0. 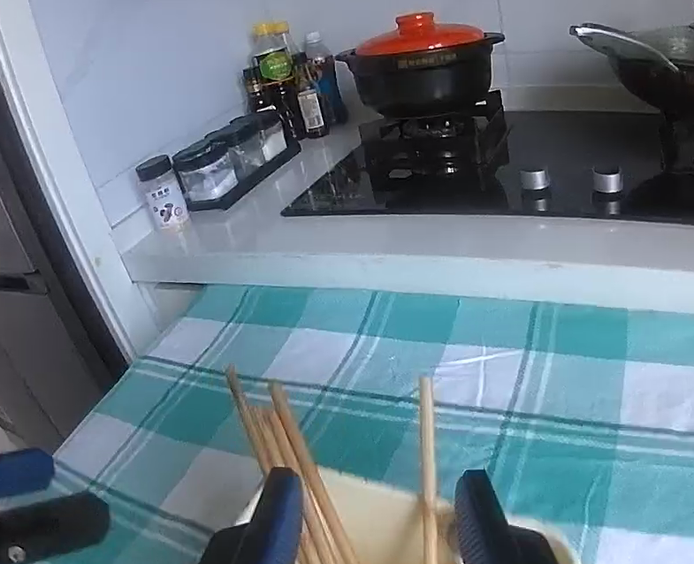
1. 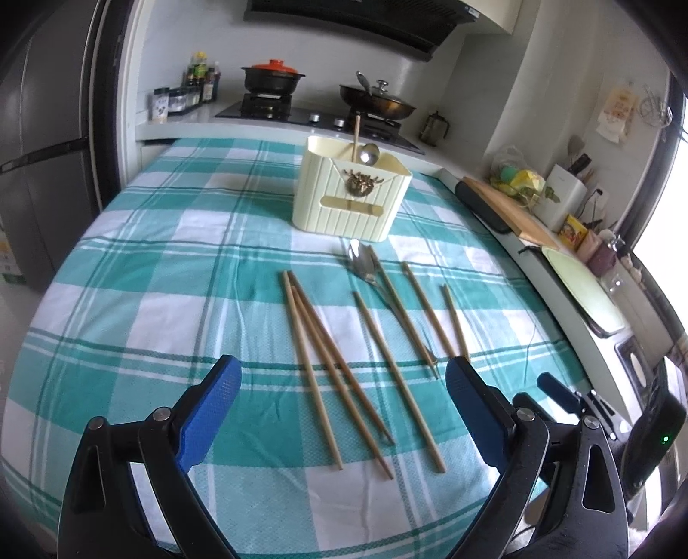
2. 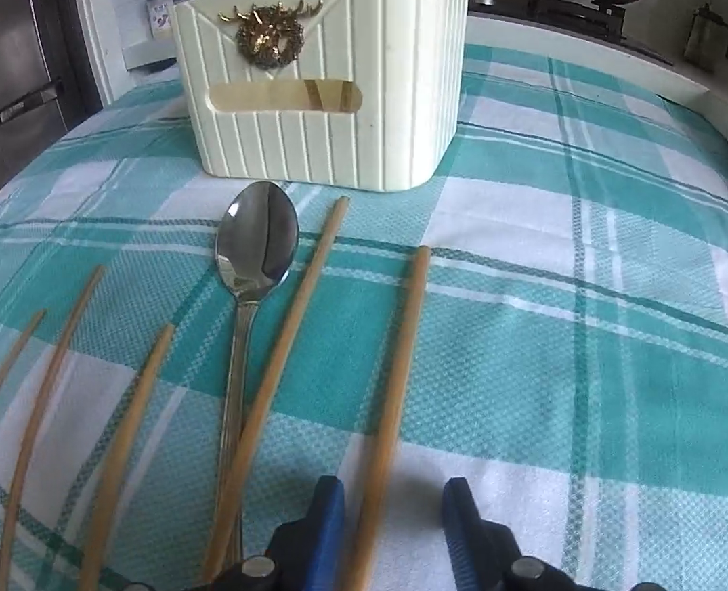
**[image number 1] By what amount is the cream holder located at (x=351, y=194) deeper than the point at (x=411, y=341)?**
Approx. 6.4 centimetres.

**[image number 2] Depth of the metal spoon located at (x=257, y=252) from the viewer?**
Approx. 18.4 centimetres.

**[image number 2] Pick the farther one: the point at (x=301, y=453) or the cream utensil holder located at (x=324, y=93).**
The cream utensil holder located at (x=324, y=93).

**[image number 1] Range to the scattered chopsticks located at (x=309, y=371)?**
Approx. 24.2 centimetres.

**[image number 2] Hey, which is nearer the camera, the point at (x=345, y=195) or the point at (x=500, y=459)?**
The point at (x=500, y=459).

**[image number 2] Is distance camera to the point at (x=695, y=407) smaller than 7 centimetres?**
Nope.

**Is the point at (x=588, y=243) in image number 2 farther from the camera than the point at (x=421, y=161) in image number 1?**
Nope.

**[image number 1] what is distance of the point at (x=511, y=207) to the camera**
Approx. 66.2 centimetres.

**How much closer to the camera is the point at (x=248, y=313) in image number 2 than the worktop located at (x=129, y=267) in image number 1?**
8.8 centimetres.

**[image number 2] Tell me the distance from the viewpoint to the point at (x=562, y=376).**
Approx. 14.6 centimetres.

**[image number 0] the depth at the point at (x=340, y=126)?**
Approx. 109.8 centimetres.

